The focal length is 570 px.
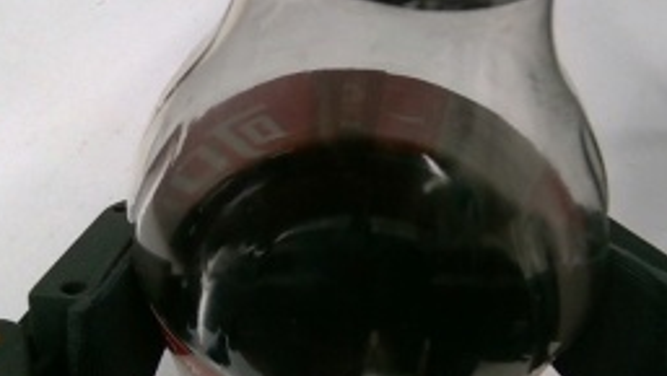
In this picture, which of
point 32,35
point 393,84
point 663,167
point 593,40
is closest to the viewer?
point 393,84

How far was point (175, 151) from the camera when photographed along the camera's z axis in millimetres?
74

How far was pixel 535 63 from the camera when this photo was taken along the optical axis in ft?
0.213

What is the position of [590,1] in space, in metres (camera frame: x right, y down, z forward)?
(0.167, -0.121, 0.382)

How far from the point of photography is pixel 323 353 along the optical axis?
6.8 centimetres

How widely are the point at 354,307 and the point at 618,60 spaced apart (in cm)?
33.8

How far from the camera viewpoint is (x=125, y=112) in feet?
0.954

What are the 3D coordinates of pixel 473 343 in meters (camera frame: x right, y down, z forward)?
(0.017, 0.019, 0.070)

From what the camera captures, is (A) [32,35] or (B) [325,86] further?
(A) [32,35]

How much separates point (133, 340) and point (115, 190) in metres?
0.191

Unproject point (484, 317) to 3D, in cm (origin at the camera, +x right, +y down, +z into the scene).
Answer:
(1.8, 1.6, 6.9)

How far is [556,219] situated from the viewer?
73 millimetres

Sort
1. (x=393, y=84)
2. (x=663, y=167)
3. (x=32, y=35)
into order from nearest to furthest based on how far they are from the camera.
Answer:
(x=393, y=84) < (x=663, y=167) < (x=32, y=35)

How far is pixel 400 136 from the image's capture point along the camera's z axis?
65 millimetres

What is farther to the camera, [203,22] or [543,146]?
[203,22]

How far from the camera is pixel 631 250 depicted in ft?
0.285

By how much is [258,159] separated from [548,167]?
0.036m

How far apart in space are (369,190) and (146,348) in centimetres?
4.8

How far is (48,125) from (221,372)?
25.2cm

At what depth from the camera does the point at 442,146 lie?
65 millimetres

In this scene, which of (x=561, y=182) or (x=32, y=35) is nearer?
(x=561, y=182)

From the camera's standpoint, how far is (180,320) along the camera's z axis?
0.242 ft

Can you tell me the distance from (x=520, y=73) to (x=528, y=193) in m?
0.015
